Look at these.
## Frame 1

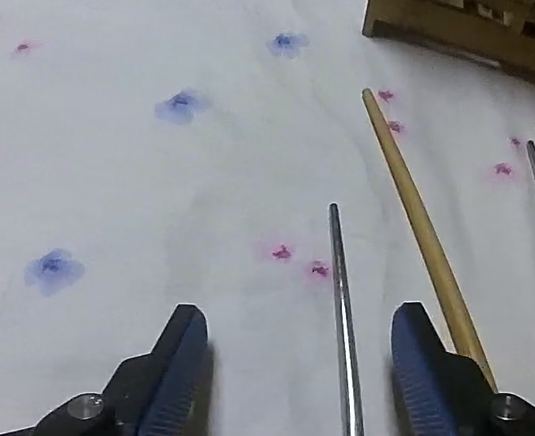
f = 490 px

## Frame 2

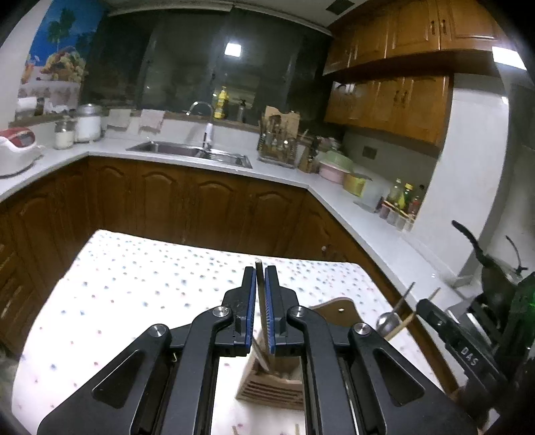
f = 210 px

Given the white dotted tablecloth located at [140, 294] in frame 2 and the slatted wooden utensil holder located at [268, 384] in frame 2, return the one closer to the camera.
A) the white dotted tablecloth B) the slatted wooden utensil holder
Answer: B
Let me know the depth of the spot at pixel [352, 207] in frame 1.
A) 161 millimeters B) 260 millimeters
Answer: A
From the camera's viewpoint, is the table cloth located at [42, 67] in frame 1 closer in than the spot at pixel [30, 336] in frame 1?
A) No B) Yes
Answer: A
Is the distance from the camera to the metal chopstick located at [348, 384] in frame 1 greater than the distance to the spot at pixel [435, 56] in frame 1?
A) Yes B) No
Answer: B
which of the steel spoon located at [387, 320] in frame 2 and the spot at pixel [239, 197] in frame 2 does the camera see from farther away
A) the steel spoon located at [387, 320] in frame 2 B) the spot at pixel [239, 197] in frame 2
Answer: B
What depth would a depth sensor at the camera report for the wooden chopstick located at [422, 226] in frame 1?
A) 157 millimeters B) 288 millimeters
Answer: A
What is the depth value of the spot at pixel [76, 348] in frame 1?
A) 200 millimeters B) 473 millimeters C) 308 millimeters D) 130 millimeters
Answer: D
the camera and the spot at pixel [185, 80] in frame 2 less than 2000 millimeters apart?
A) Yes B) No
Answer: A
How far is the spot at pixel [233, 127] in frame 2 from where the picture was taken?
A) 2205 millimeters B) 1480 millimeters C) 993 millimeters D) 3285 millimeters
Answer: B
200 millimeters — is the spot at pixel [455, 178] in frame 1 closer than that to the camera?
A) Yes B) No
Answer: A
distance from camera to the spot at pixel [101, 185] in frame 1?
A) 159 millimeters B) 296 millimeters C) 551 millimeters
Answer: A
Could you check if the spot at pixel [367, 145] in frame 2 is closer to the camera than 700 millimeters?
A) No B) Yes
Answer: A
